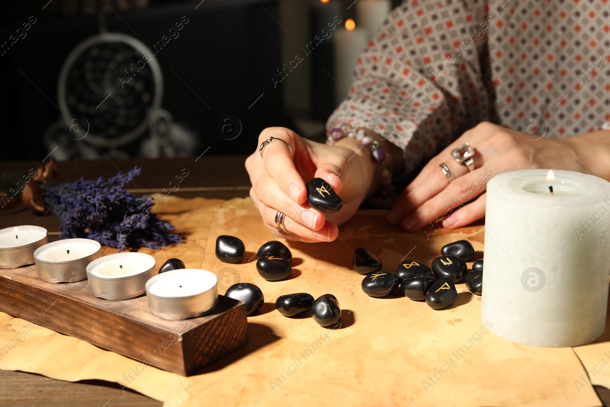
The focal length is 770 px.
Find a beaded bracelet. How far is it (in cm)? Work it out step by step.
Location: (375, 155)
Edge pixels: (347, 124), (395, 198)
Apparent size = √((395 − 347)² + (198 − 124)²) = 88 px
True size ≈ 6.5 cm
Distance from the camera = focal length × true size ÷ apparent size = 770 × 6.5 ÷ 88 = 56.9 cm
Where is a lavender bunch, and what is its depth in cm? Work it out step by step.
Location: (108, 213)
Edge pixels: (41, 192), (181, 238)
Apparent size = √((181 − 41)² + (238 − 192)²) = 147 px
True size ≈ 9.6 cm
Distance from the camera = focal length × true size ÷ apparent size = 770 × 9.6 ÷ 147 = 50.3 cm
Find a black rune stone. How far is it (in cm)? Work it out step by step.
Location: (380, 283)
Edge pixels: (362, 287), (399, 279)
Apparent size = √((399 − 362)² + (287 − 279)²) = 38 px
True size ≈ 2.1 cm
Distance from the camera = focal length × true size ÷ apparent size = 770 × 2.1 ÷ 38 = 42.6 cm
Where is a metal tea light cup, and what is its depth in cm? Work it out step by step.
Location: (178, 301)
Edge pixels: (146, 298), (217, 289)
Apparent size = √((217 − 146)² + (298 − 289)²) = 72 px
True size ≈ 3.4 cm
Distance from the camera = focal length × true size ÷ apparent size = 770 × 3.4 ÷ 72 = 36.4 cm
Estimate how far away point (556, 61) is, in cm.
66.4
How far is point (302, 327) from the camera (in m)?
0.395
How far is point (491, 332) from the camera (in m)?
0.383
